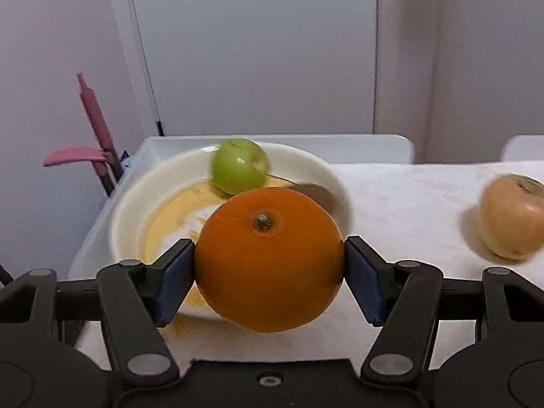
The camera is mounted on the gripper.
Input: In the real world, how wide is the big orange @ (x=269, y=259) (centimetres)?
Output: ~5.1 cm
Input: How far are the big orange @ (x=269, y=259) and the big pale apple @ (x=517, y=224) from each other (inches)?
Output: ~9.1 in
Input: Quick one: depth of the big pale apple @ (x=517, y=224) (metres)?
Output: ~0.264 m
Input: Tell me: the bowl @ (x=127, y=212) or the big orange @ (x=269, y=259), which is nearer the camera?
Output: the big orange
